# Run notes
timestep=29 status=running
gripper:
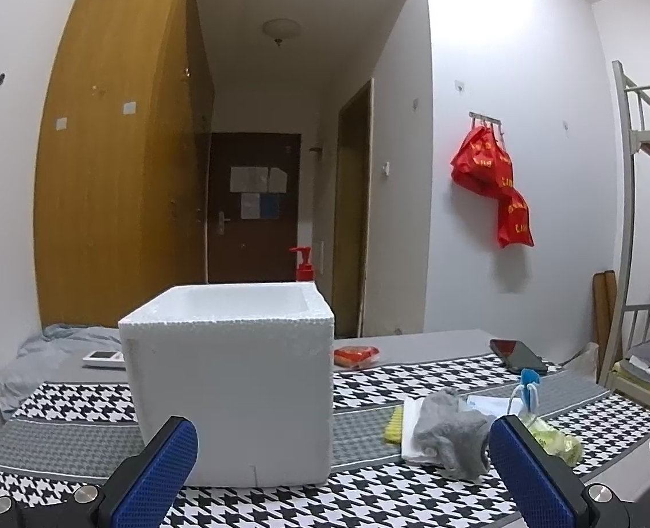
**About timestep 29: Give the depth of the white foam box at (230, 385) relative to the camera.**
25.5 centimetres

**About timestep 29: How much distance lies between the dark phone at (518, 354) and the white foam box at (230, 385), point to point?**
55.8 centimetres

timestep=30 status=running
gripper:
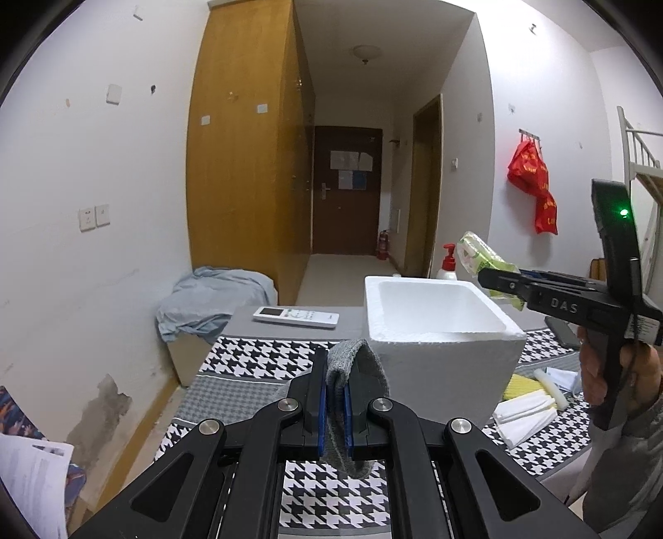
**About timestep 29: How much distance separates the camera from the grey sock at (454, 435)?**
29.3 centimetres

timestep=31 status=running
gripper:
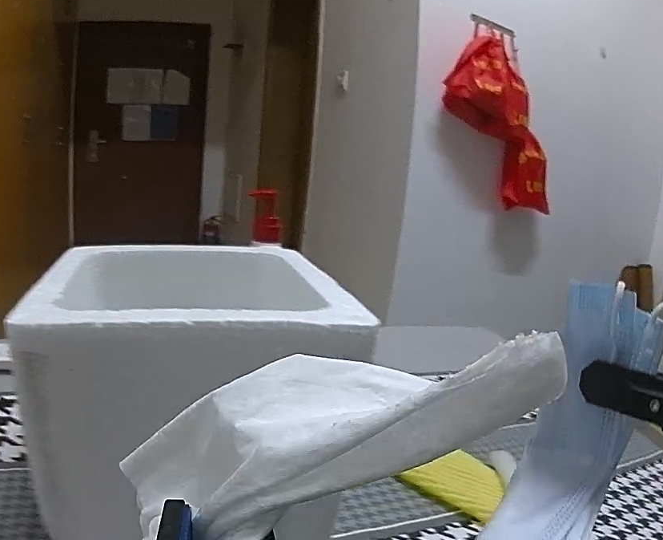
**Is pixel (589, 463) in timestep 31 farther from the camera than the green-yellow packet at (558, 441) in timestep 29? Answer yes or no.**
no

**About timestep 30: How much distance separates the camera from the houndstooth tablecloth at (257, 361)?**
42.9 centimetres

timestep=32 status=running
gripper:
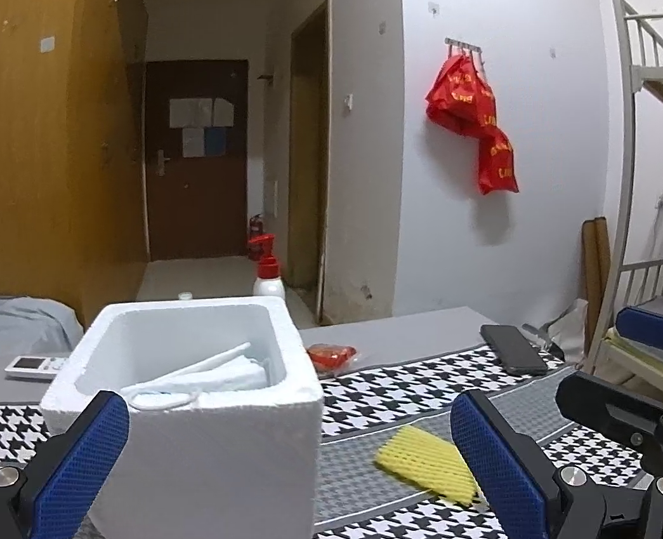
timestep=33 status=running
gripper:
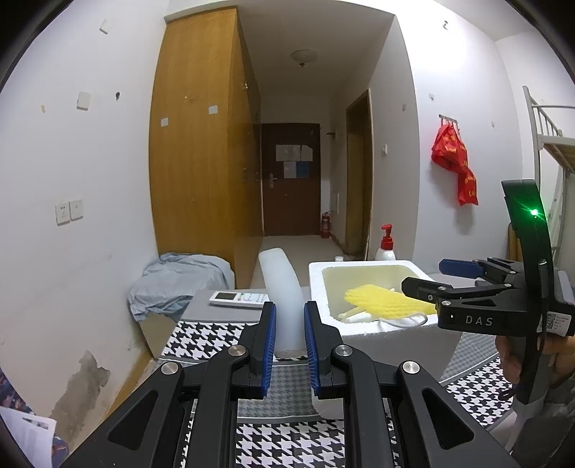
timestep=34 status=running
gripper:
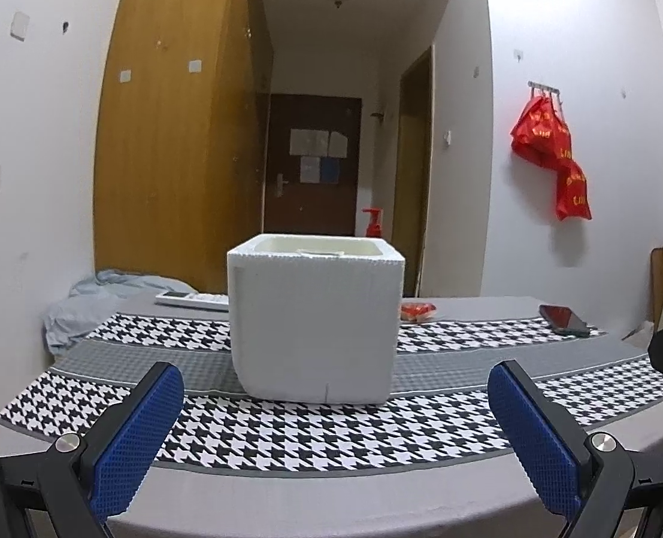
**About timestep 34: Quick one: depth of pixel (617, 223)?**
161.8 centimetres

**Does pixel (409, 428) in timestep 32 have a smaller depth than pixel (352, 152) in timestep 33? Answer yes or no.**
yes

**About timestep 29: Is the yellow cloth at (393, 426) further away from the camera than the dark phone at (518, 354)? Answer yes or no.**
no

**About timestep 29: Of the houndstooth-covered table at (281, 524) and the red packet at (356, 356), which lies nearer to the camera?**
the houndstooth-covered table

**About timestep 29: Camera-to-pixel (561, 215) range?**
172.8 centimetres

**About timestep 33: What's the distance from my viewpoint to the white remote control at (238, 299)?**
51.4 centimetres

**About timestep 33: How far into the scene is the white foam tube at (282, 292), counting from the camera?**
12.3 centimetres

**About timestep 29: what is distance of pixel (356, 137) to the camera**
290.1 centimetres

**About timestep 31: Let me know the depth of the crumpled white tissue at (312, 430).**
9.8 centimetres

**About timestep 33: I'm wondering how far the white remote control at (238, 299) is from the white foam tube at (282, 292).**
41.9 centimetres

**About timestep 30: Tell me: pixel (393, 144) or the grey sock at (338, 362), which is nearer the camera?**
the grey sock at (338, 362)

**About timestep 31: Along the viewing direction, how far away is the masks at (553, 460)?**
19.6 centimetres

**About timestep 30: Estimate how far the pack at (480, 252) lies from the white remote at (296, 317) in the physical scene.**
42.0 centimetres

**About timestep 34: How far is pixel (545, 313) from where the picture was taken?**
67.3 centimetres

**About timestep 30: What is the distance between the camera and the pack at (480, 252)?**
21.1 centimetres

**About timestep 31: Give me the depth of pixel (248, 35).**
317.6 centimetres

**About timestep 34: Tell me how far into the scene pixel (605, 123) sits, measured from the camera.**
149.8 centimetres

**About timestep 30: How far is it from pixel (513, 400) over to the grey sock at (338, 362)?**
37.6 centimetres

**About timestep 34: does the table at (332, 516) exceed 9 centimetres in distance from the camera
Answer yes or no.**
yes

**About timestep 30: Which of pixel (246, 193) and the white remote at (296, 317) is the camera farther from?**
pixel (246, 193)

